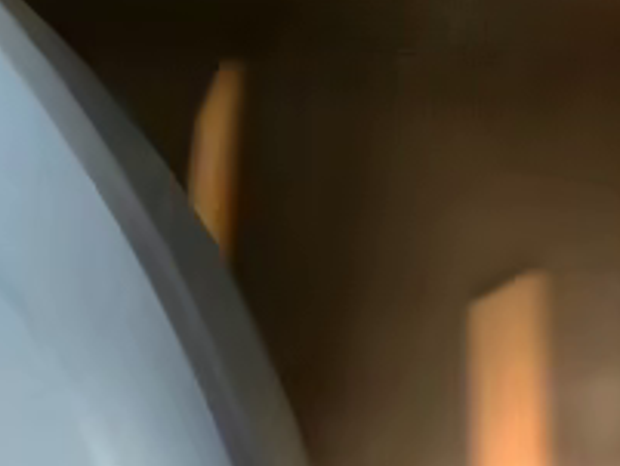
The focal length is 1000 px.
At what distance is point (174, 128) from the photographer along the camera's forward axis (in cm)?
19.2

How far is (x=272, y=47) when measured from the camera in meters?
0.190

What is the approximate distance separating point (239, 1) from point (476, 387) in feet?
0.276

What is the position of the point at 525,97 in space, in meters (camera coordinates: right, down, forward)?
(0.039, -0.024, 0.182)

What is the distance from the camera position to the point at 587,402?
17.7 cm

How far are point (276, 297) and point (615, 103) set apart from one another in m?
0.070

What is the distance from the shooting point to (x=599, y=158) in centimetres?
18.0

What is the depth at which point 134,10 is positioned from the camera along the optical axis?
7.67 inches

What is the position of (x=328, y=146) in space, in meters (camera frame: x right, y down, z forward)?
(0.003, -0.016, 0.187)

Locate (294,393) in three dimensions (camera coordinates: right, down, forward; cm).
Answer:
(-0.3, 3.0, 18.6)

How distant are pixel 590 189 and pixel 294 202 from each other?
2.10 inches

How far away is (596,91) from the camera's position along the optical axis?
181mm

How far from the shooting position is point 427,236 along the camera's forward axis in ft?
0.601

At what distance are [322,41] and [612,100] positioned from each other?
5.3 cm

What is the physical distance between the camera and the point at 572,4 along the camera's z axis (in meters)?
0.182

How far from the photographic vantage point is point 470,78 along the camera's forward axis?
0.184 m
